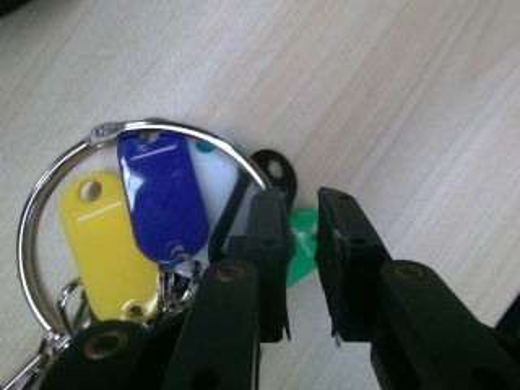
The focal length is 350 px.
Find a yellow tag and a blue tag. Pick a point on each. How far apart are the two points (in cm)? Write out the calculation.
Yellow tag: at (119, 273), depth ≈ 10.3 cm
Blue tag: at (169, 221), depth ≈ 10.5 cm
Offset in the image plane ≈ 2.1 cm
Depth offset = 10.5 − 10.3 = 0.2 cm
Total distance = √(offset in the image plane² + depth offset²) = √(2.1² + 0.2²) = 2.1 cm
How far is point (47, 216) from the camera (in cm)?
11.7
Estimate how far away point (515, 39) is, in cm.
13.3
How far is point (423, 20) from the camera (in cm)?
12.7
